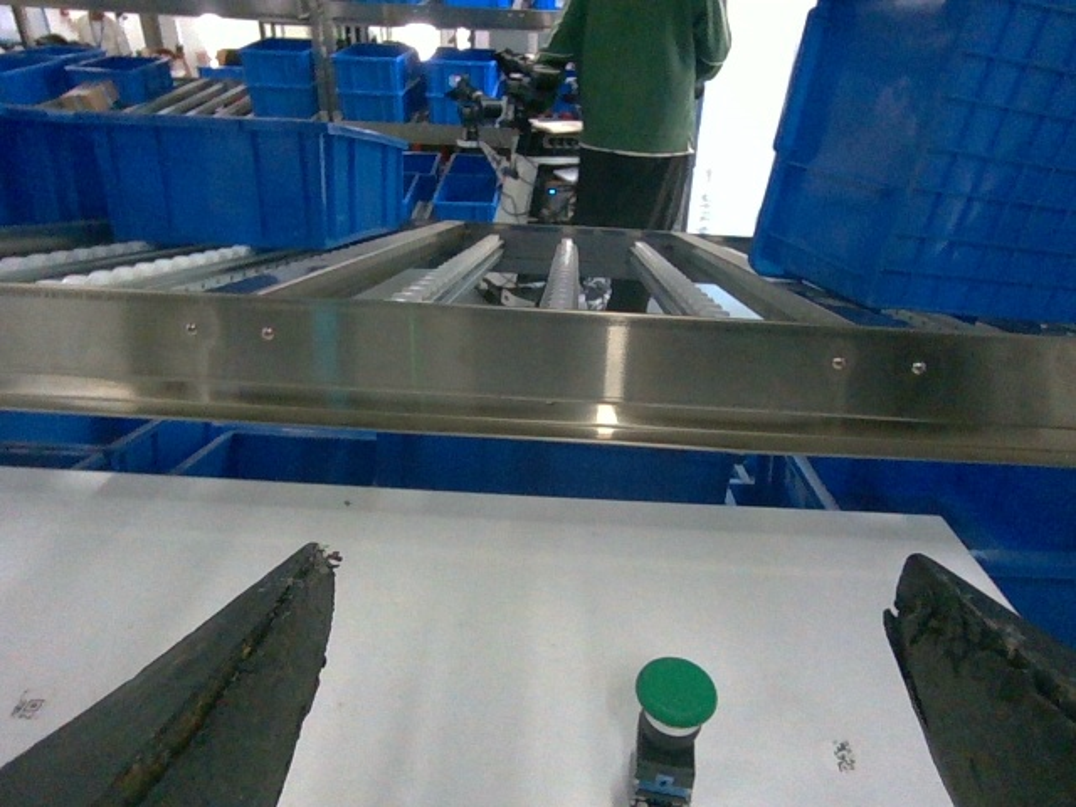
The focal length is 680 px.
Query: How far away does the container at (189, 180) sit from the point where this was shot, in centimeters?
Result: Roughly 93.0 centimeters
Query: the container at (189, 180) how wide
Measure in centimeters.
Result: Roughly 16.8 centimeters
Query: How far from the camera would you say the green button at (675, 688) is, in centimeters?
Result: Roughly 31.4 centimeters
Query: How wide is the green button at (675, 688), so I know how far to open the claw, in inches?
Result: Roughly 1.4 inches
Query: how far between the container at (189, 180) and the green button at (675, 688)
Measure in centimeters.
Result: Roughly 94.8 centimeters
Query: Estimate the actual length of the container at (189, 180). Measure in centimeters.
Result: Roughly 46.3 centimeters
